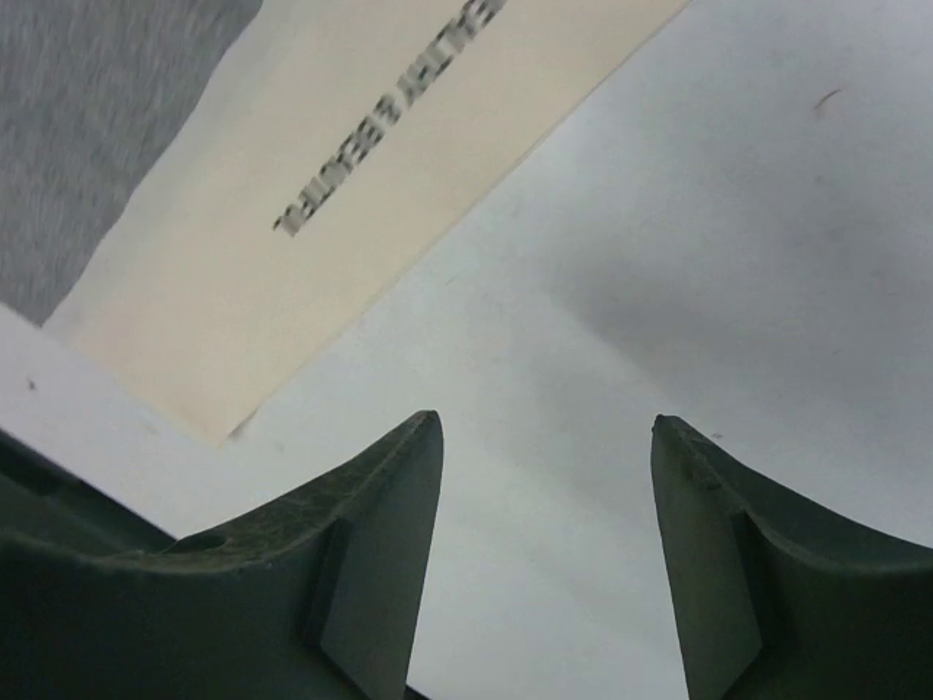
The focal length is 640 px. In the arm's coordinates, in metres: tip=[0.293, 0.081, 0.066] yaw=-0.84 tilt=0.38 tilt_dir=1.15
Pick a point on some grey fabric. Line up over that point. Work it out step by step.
Grey fabric: at (73, 73)
Where the gripper would land: (576, 316)
Error right in the picture ≈ -0.149 m
Error up in the picture ≈ 0.068 m
Picture right, in the arm's axes = (cos(yaw), sin(yaw)) = (cos(-0.84), sin(-0.84)) = (0.667, -0.745)
Picture up, in the arm's axes = (-sin(yaw), cos(yaw)) = (0.745, 0.667)
Move = error right × picture right + error up × picture up = -0.149 × (0.667, -0.745) + 0.068 × (0.745, 0.667) = (-0.049, 0.156) m
Target = tip + move = (0.293, 0.081) + (-0.049, 0.156) = (0.244, 0.237) m
Distance to move = √((-0.049)² + 0.156²) = 0.164 m
Already lined up (within 0.02 m)? 0.164 ≥ 0.02, so no
